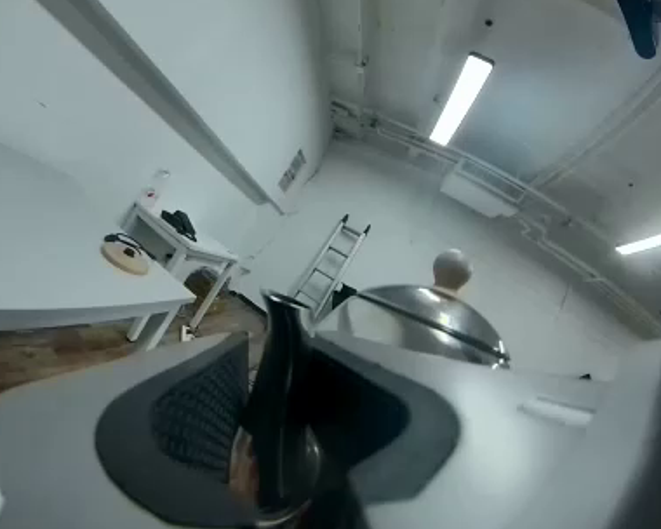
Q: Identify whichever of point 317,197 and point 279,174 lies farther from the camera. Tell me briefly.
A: Point 317,197, by depth.
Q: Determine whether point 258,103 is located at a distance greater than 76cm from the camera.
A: Yes.
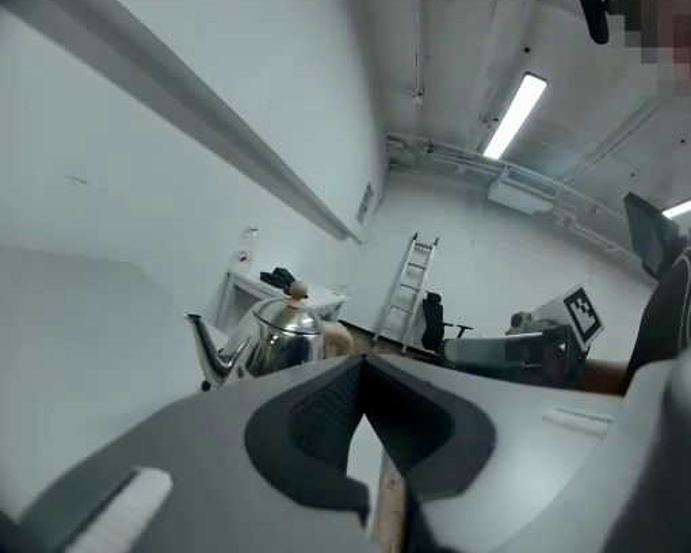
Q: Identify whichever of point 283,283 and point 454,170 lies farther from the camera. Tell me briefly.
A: Point 454,170, by depth.
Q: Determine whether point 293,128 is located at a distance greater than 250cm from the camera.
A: No.
